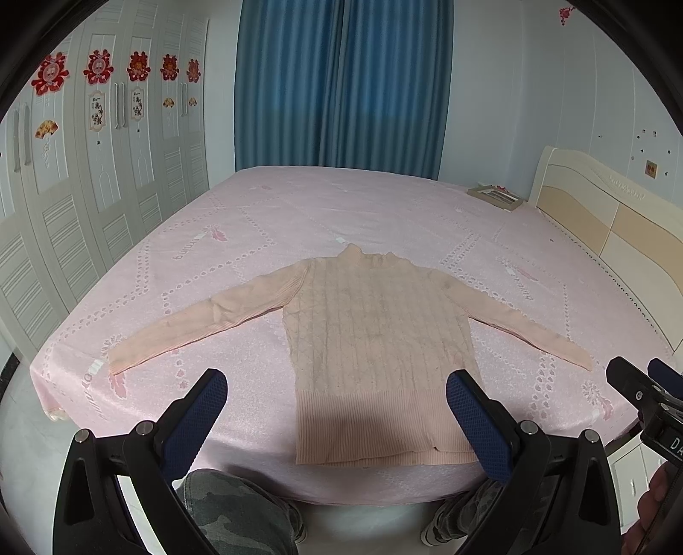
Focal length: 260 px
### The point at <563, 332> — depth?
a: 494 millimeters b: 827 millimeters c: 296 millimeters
a

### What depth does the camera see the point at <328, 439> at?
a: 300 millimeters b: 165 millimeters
a

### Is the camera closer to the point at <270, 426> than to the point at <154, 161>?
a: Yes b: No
a

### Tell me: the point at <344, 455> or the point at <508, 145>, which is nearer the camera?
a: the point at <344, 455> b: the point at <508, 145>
a

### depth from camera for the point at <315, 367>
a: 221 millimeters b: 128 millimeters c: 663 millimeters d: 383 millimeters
d

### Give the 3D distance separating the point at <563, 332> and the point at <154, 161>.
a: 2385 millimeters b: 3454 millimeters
a

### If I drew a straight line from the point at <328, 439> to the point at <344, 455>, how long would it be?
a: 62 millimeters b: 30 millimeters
b

